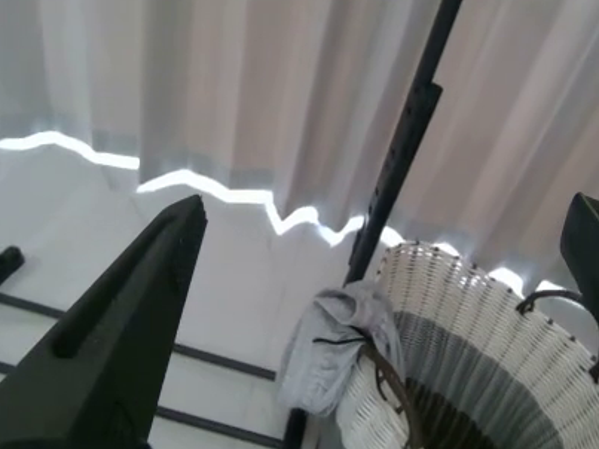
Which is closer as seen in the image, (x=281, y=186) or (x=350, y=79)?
(x=350, y=79)

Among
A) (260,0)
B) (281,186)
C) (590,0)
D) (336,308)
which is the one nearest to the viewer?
(336,308)

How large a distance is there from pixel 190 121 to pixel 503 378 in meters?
1.021

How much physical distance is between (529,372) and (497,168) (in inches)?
25.62

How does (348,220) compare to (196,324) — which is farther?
(348,220)

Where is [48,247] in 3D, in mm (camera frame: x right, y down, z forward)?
(-586, 54, 1204)

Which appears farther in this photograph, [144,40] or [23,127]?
[23,127]

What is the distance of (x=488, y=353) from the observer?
30.85 inches

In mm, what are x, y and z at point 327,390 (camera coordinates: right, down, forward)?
(38, 207, 603)

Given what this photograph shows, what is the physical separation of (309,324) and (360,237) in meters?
0.152

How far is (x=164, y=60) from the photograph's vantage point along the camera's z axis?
1254 millimetres

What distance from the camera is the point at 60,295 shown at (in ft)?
3.644

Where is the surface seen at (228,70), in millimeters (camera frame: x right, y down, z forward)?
(-175, -390, 1246)

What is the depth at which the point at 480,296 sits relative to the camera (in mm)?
758

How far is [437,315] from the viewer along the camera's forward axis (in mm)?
827

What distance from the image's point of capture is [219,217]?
1.375 m

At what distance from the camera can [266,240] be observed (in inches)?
53.28

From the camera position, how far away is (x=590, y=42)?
0.988 m

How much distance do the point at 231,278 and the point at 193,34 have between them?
610mm

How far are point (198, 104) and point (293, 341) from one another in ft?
2.905

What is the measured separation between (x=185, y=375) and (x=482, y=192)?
0.879 metres

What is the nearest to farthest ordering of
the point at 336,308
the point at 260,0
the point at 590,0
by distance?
the point at 336,308
the point at 590,0
the point at 260,0

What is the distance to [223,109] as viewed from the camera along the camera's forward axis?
1314 mm
